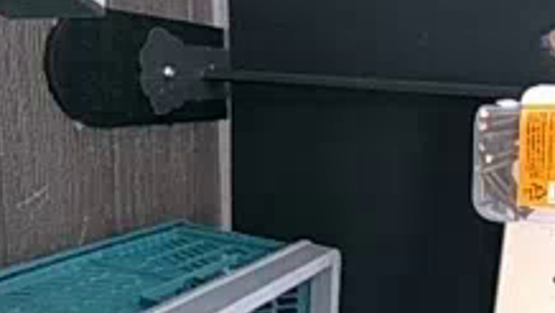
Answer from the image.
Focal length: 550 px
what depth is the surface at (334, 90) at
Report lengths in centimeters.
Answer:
47.5
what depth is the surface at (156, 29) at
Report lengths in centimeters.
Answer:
45.0
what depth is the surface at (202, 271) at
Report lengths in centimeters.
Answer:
35.9
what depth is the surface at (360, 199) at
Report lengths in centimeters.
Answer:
47.0
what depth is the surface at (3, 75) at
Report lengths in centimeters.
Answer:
35.7
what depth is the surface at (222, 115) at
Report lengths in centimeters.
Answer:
52.8
